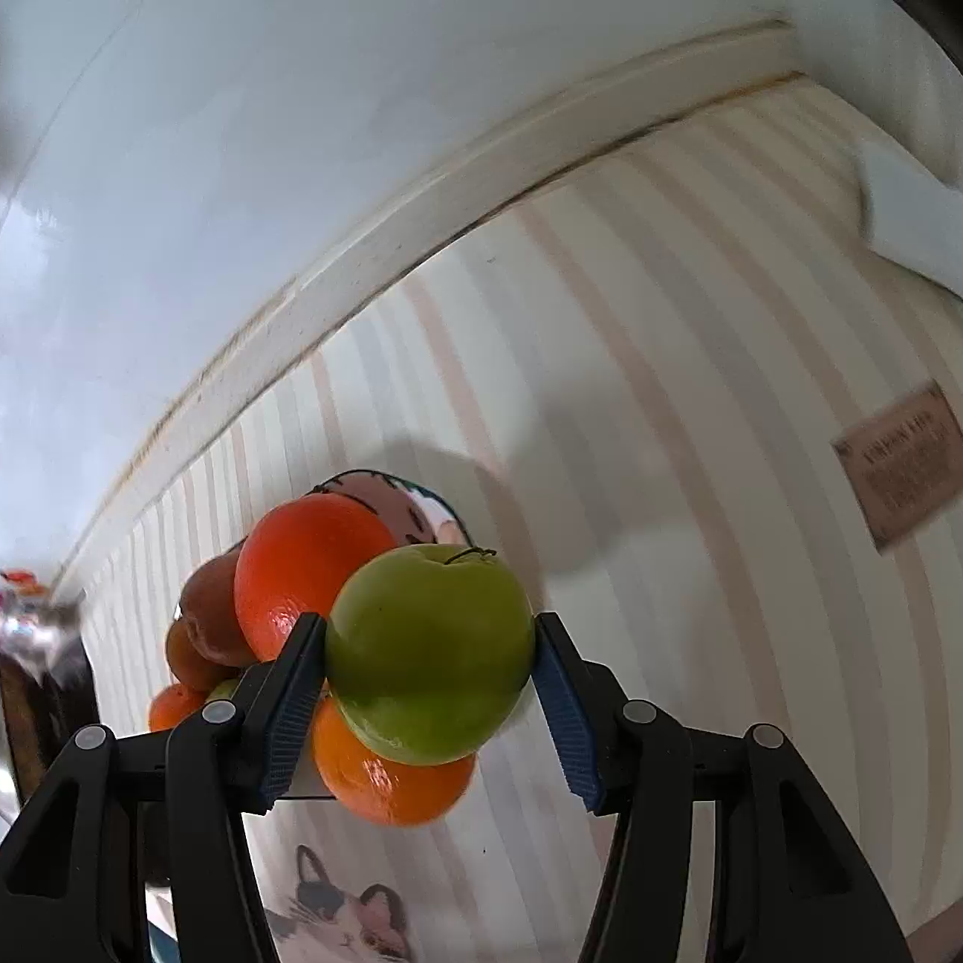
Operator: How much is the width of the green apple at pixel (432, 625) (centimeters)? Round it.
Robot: roughly 5 cm
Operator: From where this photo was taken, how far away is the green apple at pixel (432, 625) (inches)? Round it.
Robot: roughly 4 in
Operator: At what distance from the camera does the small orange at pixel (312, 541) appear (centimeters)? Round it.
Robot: roughly 17 cm
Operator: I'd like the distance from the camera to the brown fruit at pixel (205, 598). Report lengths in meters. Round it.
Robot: roughly 0.21 m
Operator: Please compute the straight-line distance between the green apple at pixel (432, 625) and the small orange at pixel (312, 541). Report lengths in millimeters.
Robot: roughly 90 mm
